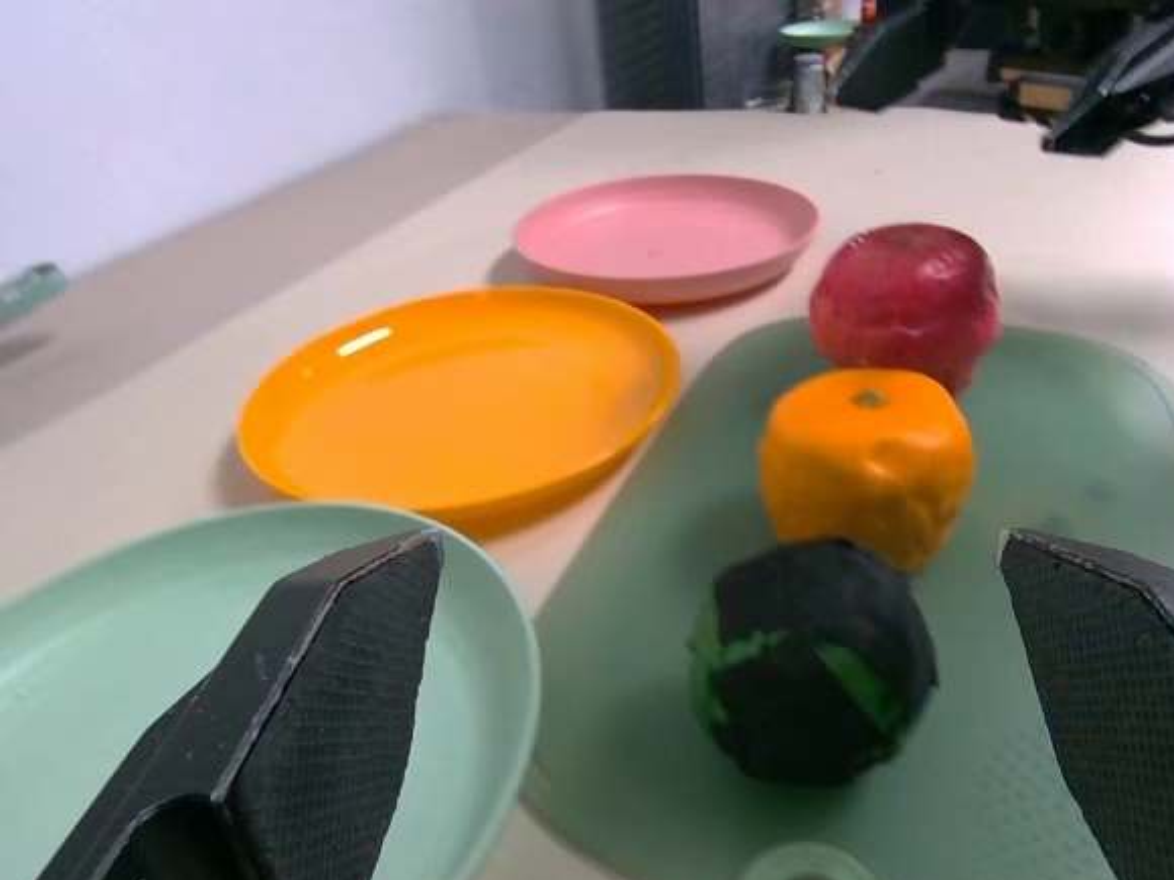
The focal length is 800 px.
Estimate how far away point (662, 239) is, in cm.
51.4
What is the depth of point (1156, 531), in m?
0.267
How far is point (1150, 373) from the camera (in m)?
0.348
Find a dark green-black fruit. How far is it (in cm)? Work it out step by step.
Position in the image: (812, 648)
Opposite edges: (692, 669), (935, 656)
Span in pixels = sqrt((935 - 692)**2 + (669 - 656)**2) = 243 px
Real span ~ 5.6 cm
Depth = focal length * real span / span in pixels = 800 * 5.6 / 243 = 18.4 cm
